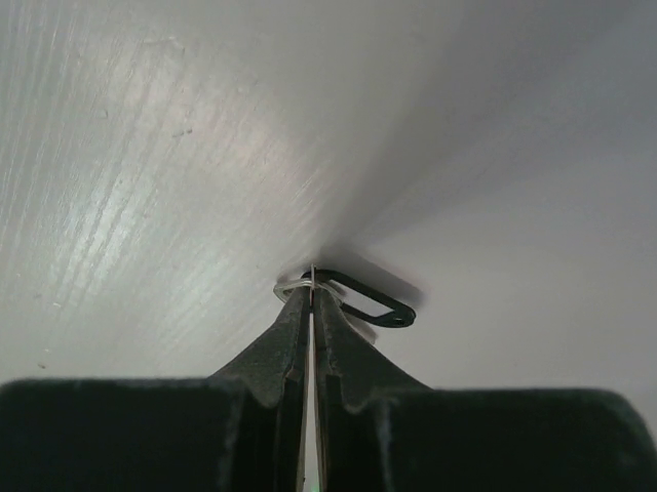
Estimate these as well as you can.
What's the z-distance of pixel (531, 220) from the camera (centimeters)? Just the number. 14.4
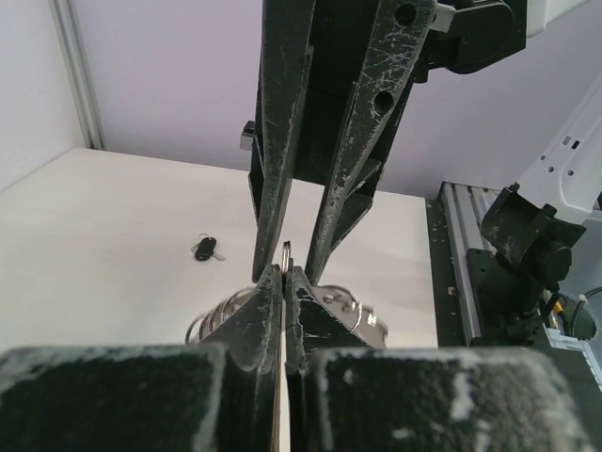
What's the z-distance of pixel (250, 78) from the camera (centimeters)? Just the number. 73.1
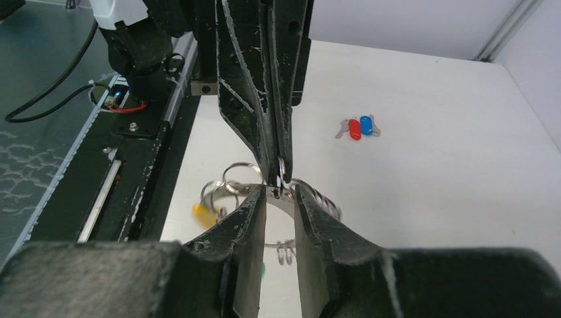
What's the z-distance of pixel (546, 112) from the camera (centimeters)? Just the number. 58.0
